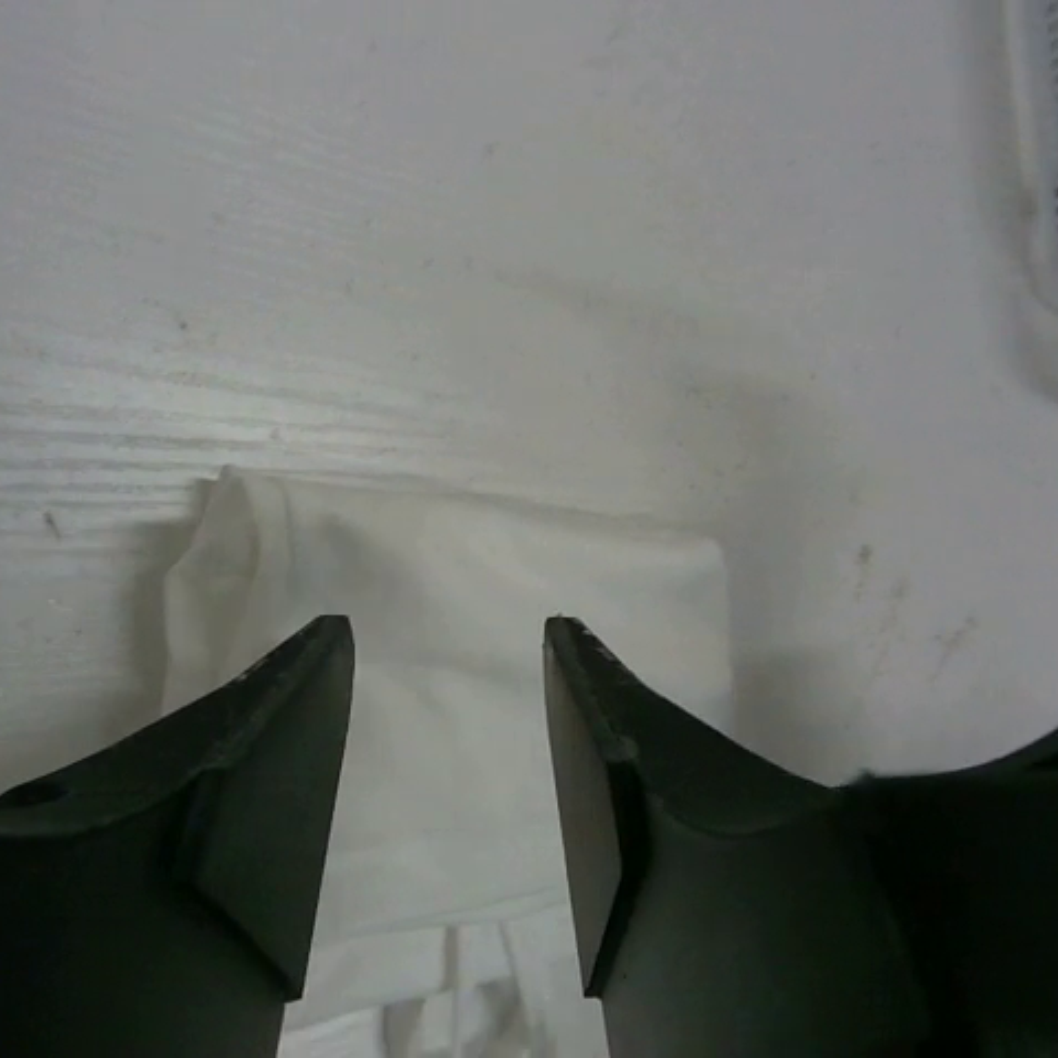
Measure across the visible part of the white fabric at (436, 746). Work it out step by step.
Actual span ≈ 12.2 cm
Endpoints: (409, 1000), (463, 494)
Span in pixels = √((463 - 409)² + (1000 - 494)²) = 509 px
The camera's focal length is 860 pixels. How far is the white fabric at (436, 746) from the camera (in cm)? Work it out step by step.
Distance = focal length × actual span / span in pixels = 860 × 12.2 / 509 = 20.6 cm
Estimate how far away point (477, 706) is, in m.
0.216
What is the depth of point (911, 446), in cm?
38.0
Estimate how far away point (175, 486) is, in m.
0.179
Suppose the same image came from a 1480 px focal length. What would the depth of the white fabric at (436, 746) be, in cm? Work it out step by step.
Distance = focal length × actual span / span in pixels = 1480 × 12.2 / 509 = 35.5 cm
